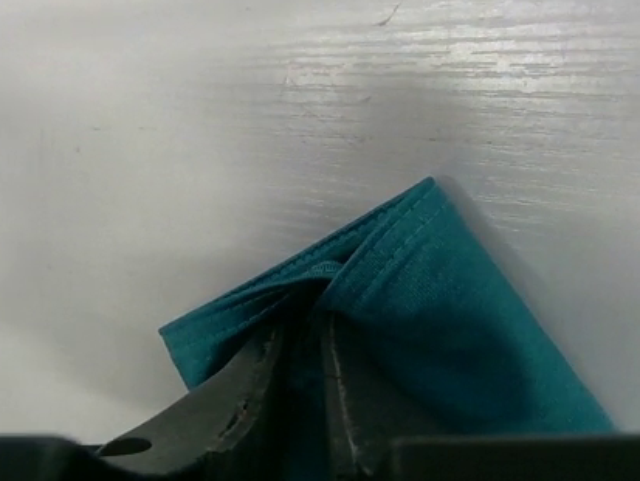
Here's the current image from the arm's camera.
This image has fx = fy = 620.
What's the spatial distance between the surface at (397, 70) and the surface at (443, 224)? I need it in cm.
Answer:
3.5
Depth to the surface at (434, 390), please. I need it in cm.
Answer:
13.5
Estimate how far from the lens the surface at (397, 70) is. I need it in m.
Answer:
0.135
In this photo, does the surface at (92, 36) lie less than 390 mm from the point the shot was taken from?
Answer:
Yes.
